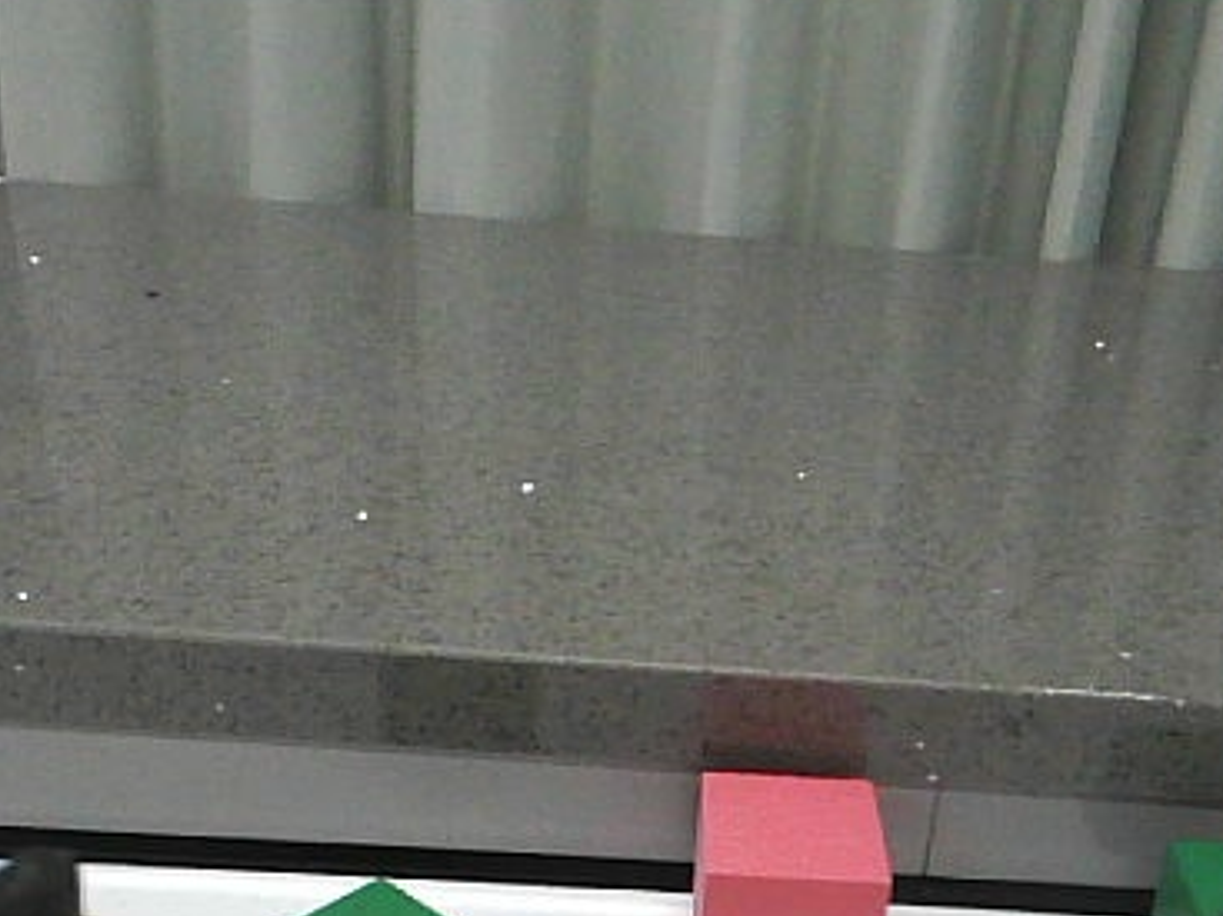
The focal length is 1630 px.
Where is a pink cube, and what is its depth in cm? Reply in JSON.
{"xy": [794, 877], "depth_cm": 51.2}
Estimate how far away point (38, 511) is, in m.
0.637
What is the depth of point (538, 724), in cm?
57.2
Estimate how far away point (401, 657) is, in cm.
55.9
